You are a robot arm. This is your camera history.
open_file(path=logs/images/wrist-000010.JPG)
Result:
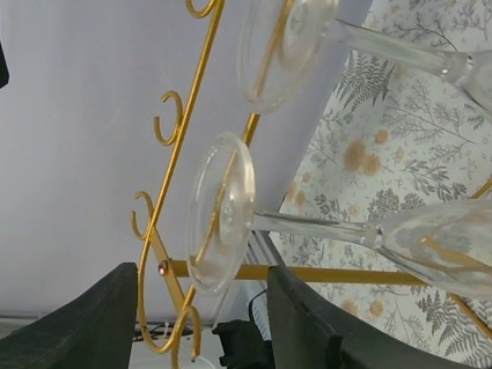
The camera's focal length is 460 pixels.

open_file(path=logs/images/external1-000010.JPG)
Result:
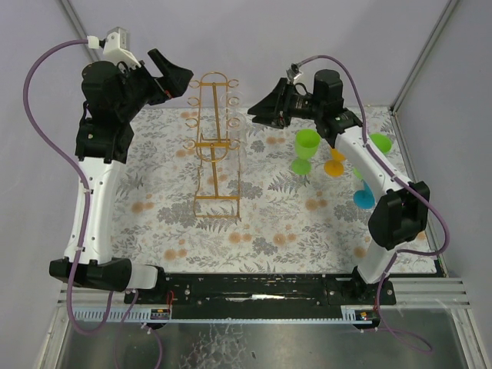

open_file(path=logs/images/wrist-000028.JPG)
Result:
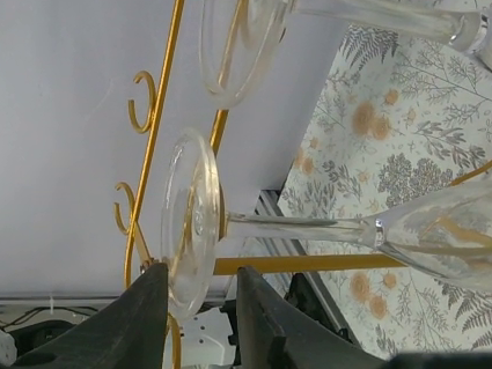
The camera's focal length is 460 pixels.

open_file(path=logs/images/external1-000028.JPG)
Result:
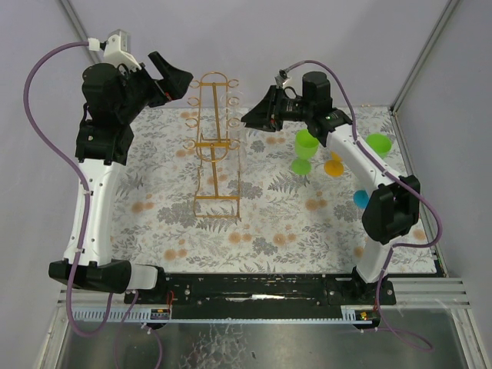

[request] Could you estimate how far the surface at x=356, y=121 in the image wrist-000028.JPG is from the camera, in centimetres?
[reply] By my estimate, the surface at x=356, y=121 in the image wrist-000028.JPG is 63.4 cm from the camera.
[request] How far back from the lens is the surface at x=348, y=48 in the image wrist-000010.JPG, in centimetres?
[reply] The distance between the lens and the surface at x=348, y=48 in the image wrist-000010.JPG is 72.2 cm.
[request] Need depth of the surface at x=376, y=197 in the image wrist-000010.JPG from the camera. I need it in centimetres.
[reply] The scene depth at the surface at x=376, y=197 in the image wrist-000010.JPG is 60.6 cm.
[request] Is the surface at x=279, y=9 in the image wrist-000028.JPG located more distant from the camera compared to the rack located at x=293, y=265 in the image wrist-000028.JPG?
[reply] No.
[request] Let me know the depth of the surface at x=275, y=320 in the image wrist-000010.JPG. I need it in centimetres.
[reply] Measured from the camera, the surface at x=275, y=320 in the image wrist-000010.JPG is 11.9 cm away.
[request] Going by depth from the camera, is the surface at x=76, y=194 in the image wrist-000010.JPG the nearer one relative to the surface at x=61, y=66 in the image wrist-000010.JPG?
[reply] No.
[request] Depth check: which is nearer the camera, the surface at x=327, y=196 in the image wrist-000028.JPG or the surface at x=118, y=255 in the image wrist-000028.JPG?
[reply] Weighing the surface at x=327, y=196 in the image wrist-000028.JPG against the surface at x=118, y=255 in the image wrist-000028.JPG for camera distance, the nearer is the surface at x=327, y=196 in the image wrist-000028.JPG.
